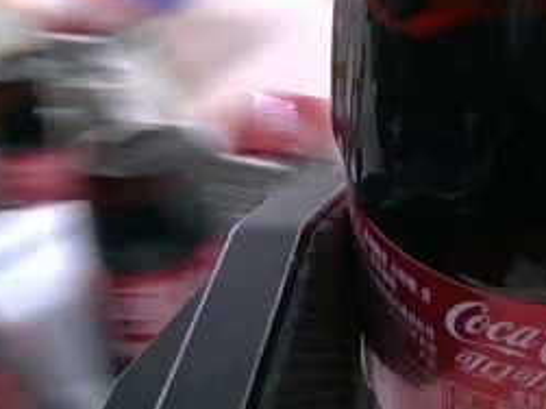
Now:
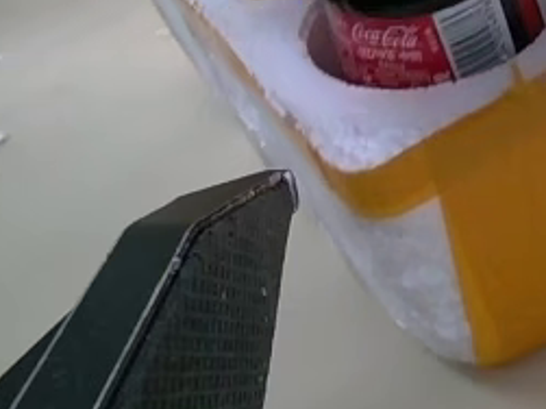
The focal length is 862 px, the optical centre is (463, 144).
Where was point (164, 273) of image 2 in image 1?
on the gripper
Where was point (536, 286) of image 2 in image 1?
out of view
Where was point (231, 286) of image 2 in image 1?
on the gripper
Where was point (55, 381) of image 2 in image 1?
on the gripper
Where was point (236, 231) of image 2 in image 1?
on the gripper
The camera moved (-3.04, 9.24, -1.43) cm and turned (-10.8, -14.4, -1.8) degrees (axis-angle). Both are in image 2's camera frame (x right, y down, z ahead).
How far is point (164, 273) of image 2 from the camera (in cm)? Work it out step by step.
Match in image 1: it moves with the camera, so can't triangulate
Depth ~ 7.1 cm
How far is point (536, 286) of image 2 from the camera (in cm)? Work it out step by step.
Match in image 1: out of view, so can't triangulate
Depth ~ 22.0 cm
